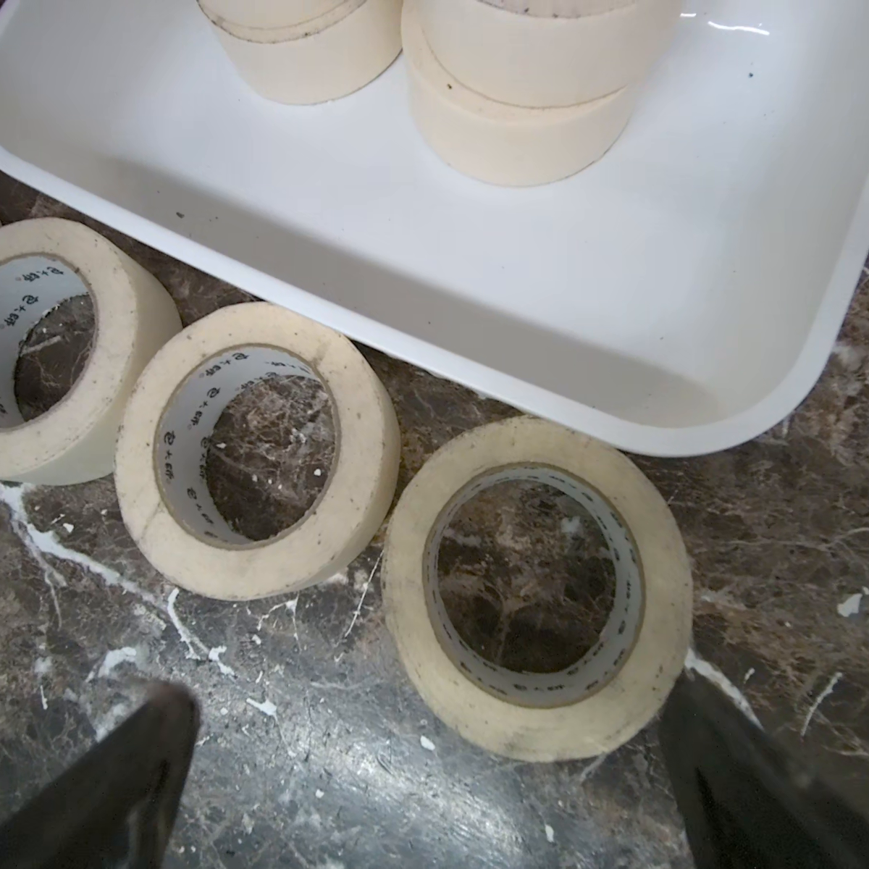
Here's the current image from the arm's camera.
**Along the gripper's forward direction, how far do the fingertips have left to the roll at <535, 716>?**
4.8cm

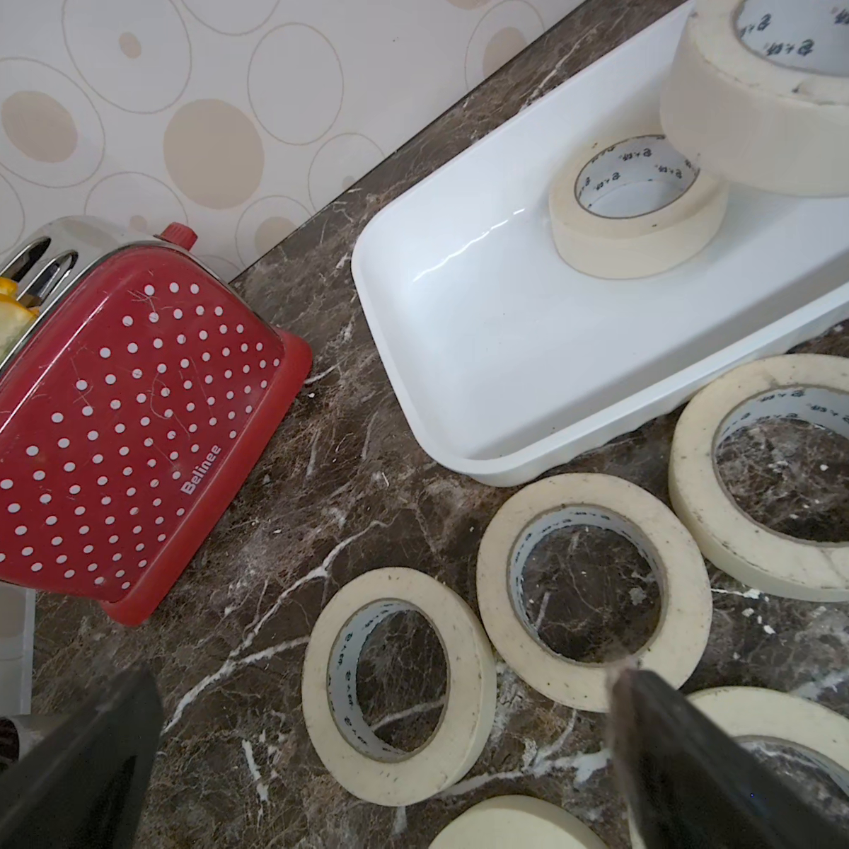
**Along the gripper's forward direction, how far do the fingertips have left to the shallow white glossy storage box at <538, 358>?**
27.9cm

